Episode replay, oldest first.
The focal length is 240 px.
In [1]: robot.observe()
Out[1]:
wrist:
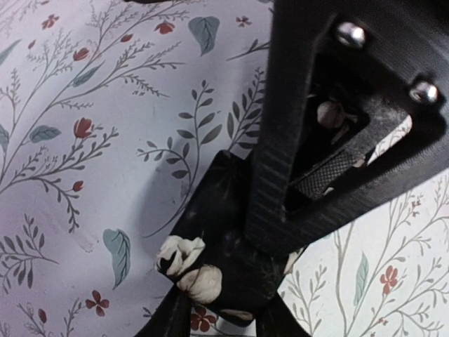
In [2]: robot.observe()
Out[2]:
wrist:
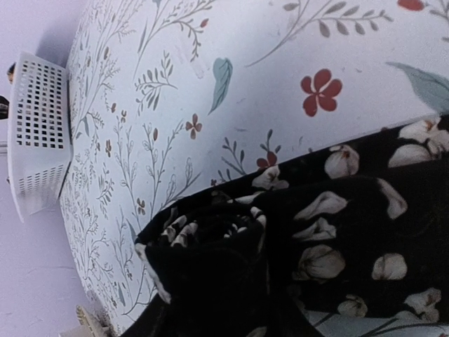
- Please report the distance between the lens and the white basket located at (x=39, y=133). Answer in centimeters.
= 28.0
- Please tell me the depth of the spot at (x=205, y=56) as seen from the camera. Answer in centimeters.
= 11.5
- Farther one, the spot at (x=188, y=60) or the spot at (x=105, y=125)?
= spot at (x=105, y=125)
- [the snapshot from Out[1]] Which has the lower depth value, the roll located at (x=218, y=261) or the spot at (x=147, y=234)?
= roll located at (x=218, y=261)
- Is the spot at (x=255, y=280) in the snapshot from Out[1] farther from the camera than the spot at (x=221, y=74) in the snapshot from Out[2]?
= Nope
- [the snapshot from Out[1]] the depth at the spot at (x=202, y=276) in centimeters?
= 7.4
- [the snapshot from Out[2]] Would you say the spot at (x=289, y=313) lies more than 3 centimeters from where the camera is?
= Yep
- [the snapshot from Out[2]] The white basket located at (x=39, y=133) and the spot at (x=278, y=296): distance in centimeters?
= 36.7
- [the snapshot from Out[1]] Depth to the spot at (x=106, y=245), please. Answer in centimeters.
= 9.7
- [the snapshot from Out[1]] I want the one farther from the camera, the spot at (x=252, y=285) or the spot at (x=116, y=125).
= spot at (x=116, y=125)
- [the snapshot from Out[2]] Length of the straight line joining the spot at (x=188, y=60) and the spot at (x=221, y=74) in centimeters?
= 2.8
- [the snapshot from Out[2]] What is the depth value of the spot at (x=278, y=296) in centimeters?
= 7.4
